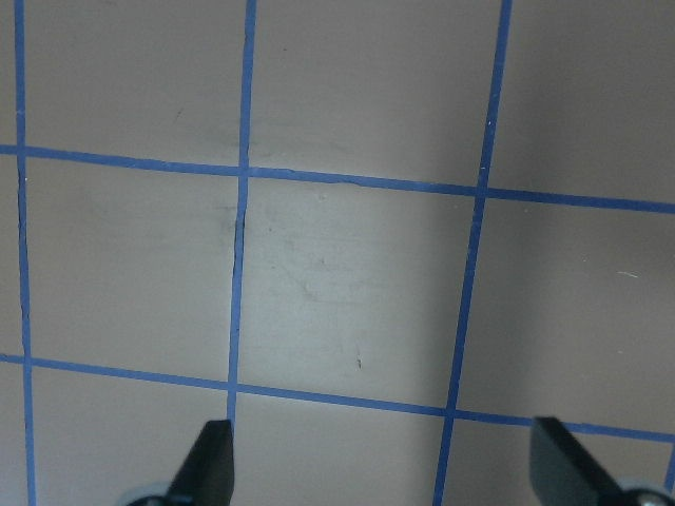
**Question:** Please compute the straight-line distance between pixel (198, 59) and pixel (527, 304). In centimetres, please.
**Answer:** 41.3 centimetres

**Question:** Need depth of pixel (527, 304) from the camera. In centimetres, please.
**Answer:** 49.9 centimetres

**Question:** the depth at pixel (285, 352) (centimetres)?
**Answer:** 53.1 centimetres

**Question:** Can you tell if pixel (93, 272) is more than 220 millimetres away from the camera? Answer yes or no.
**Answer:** yes

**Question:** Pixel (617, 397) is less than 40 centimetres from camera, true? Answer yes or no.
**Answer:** no

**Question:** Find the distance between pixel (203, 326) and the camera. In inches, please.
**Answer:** 21.0 inches

